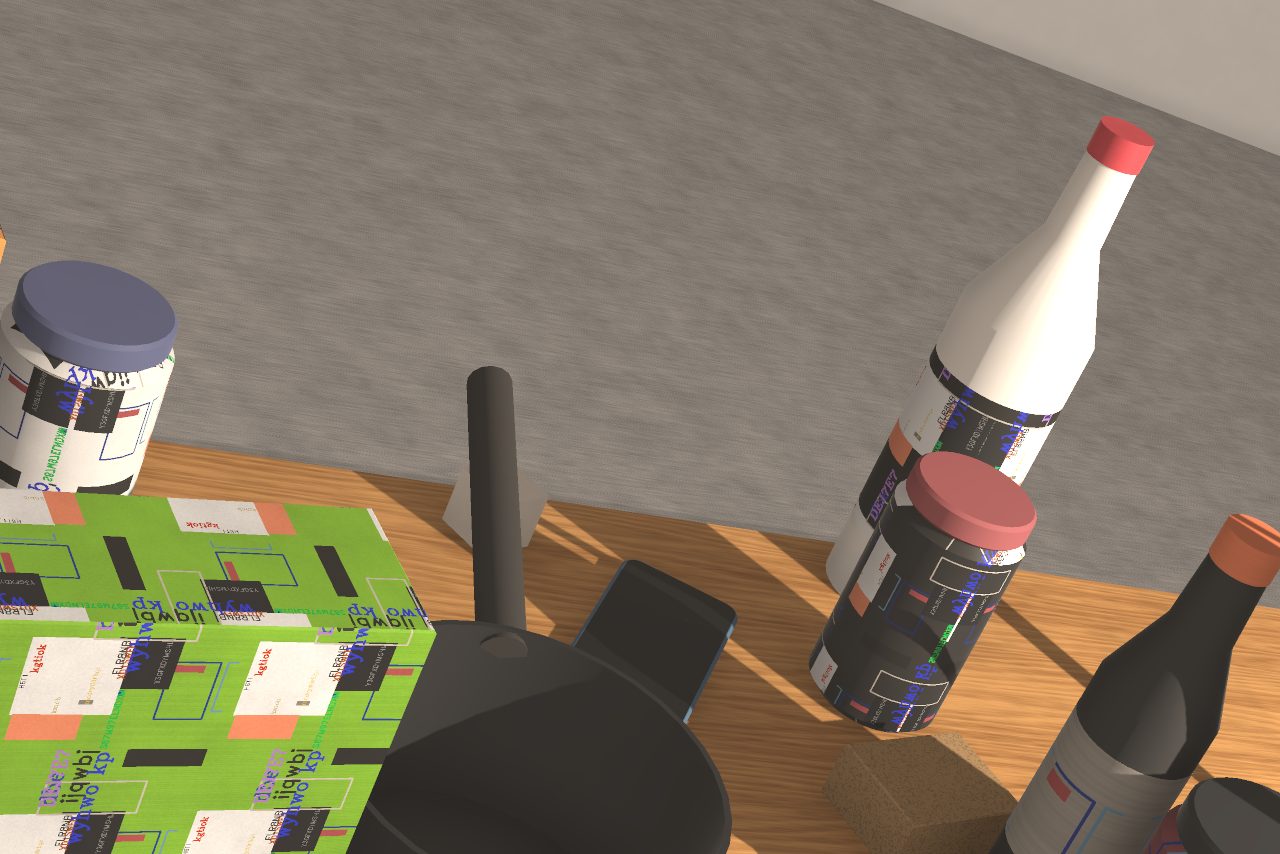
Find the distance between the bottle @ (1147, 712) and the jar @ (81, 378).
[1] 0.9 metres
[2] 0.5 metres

[2]

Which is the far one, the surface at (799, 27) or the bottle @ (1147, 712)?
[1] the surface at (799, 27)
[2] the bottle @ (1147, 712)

[1]

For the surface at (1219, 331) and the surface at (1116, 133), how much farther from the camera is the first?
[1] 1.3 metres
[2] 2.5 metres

[2]

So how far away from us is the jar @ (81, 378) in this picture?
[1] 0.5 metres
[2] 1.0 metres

[2]

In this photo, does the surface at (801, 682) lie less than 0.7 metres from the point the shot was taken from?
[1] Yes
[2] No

[2]

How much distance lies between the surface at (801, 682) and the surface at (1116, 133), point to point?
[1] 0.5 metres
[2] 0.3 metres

[2]

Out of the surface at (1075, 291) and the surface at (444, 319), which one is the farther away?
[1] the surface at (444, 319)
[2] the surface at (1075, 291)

[1]

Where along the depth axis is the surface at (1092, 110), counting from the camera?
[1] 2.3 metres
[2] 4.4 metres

[2]

